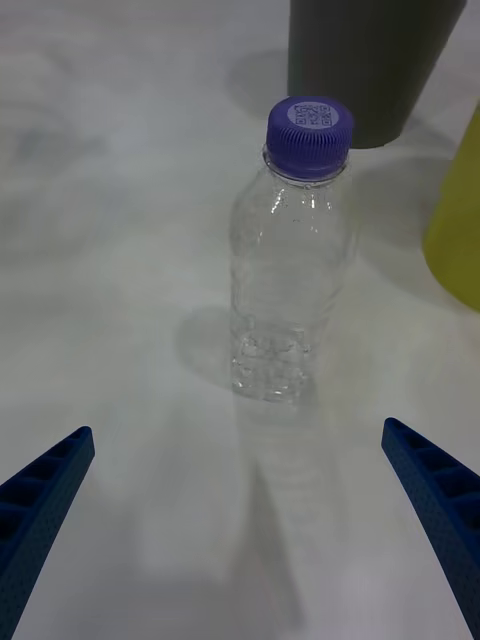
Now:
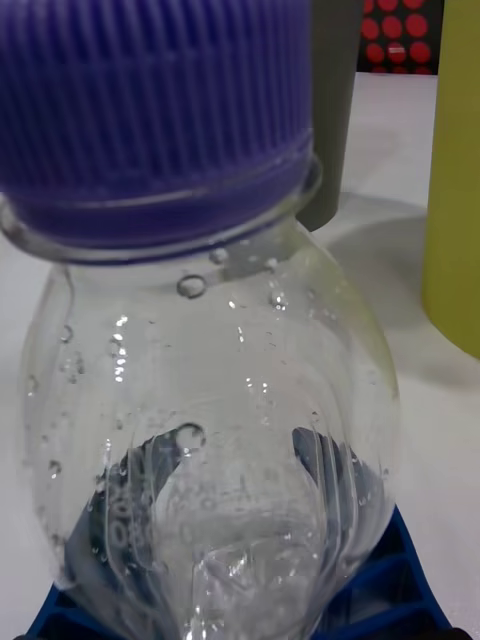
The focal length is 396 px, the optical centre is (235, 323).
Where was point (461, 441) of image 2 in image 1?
[399, 320]
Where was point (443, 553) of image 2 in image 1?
[358, 366]
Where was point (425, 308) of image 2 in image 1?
[424, 236]
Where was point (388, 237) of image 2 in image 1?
[429, 172]
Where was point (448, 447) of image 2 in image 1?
[390, 321]
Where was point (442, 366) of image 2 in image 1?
[413, 276]
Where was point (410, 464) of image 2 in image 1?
[362, 322]
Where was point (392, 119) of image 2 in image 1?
out of view
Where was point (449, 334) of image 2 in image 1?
[430, 258]
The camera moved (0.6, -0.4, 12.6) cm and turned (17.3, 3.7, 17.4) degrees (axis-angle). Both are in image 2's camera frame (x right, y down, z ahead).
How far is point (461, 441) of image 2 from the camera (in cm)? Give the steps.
Match in image 1: (399, 320)
Lens distortion: small
Corrected for the turn = (399, 320) rotated by (-17.3, -3.7, -17.4) degrees = (383, 393)
Parallax in x = 383 - 461 = -78 px
Pixels from centre = 383 - 235 = 148 px
Depth = (focal length · move right - pixels from centre · move ahead) / parallax = (396 · 0.6 - 148 · 12.6) / (-78) = (237.6 - 1864.8) / (-78) = -1627.2 / (-78) = 20.9 cm
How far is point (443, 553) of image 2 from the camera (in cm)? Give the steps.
Match in image 1: (358, 366)
Lens distortion: too large to triangulate
Depth by eye ≈ 17.1 cm
